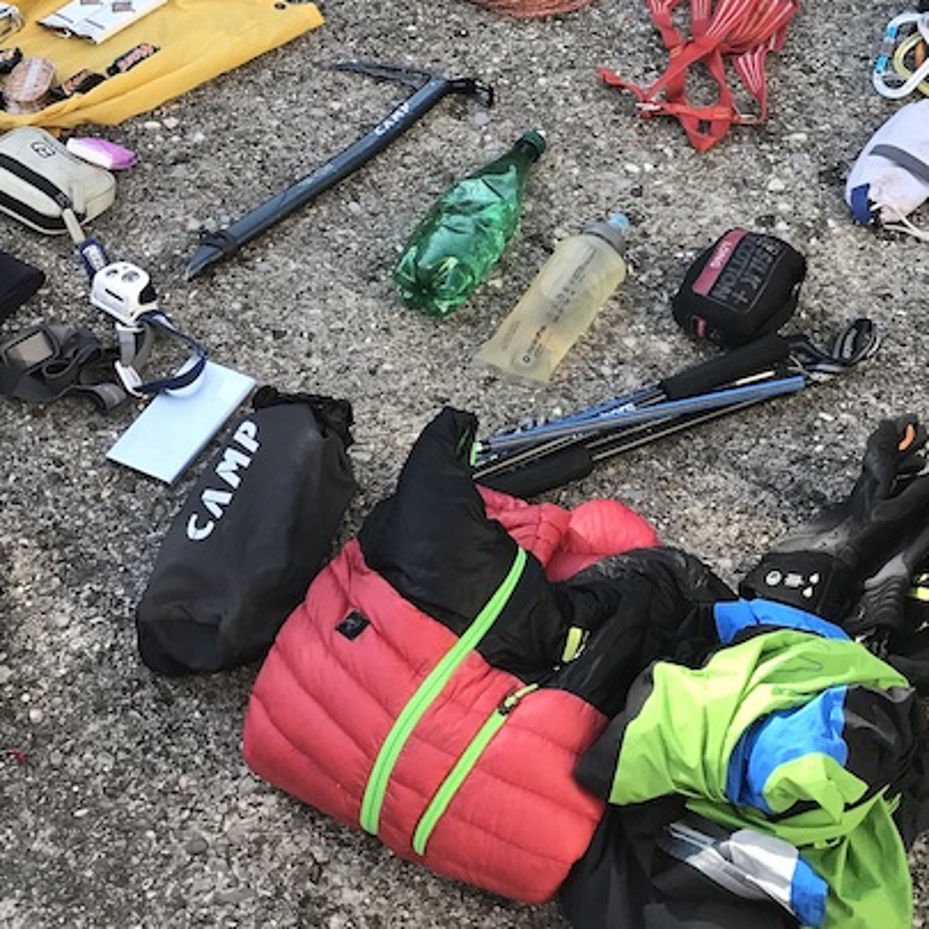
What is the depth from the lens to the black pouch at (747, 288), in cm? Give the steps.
Edges: (774, 236), (705, 344)
Real size across the view ≈ 27.4 cm
Size in the image = √((774 − 705)² + (344 − 236)²) = 128 px
Focal length ≈ 1530 px
Depth = focal length × real size ÷ size in the image = 1530 × 27.4 ÷ 128 = 327.5 cm
